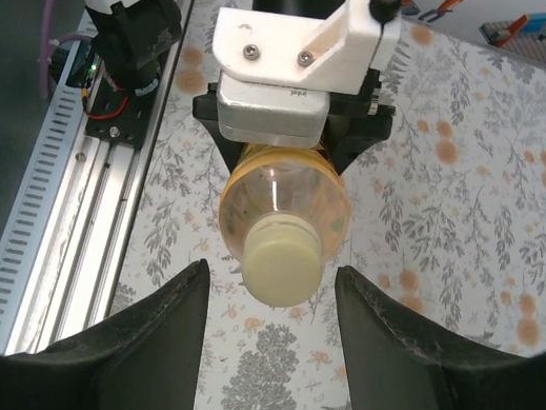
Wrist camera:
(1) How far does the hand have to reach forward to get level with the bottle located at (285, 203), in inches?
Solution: 1.4 in.
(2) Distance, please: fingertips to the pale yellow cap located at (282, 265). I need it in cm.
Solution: 0.5 cm.
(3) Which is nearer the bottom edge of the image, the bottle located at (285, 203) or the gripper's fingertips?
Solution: The gripper's fingertips.
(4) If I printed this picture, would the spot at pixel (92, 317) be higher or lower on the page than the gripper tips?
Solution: Lower.
